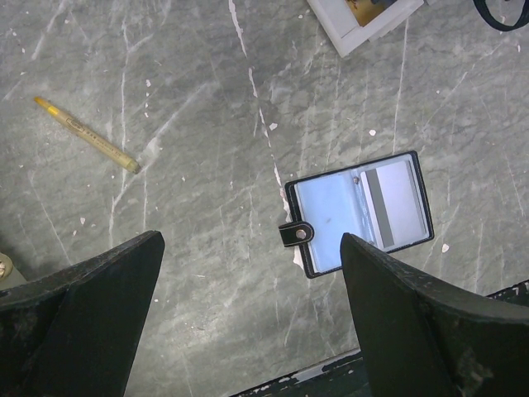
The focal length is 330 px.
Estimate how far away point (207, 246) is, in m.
0.323
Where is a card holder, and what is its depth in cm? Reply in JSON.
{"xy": [374, 200], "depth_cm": 34.7}
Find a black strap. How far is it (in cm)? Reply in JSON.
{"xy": [491, 21], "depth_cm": 38.6}
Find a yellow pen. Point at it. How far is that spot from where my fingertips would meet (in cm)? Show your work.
Where the fingertips would meet: at (266, 241), depth ≈ 14.9 cm
Yellow pen: at (61, 116), depth ≈ 29.0 cm
Forward = object depth - fingertip depth = 29.0 - 14.9 = 14.1 cm
Right of the fingertips ≈ -18.4 cm
Down from the fingertips ≈ -9.5 cm
Straight-line distance = √(forward² + right² + down²) = √(14.1² + (-18.4)² + (-9.5)²) = 25.1 cm
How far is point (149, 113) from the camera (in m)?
0.312
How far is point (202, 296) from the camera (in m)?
0.322
